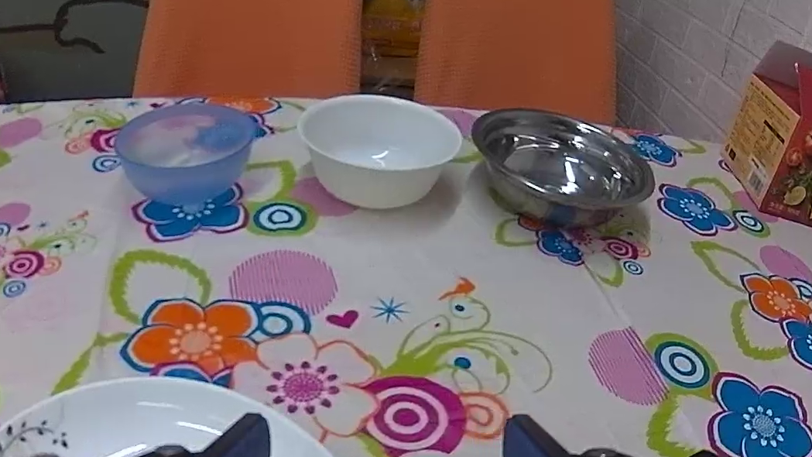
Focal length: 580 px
To blur out the blue bowl at (177, 146) for privacy, which half of the image can stay sharp, right or left?
Answer: right
Someone directly behind the camera, looking where it looks, wants to face the steel bowl at (560, 170). Should they turn right or left?
Answer: right
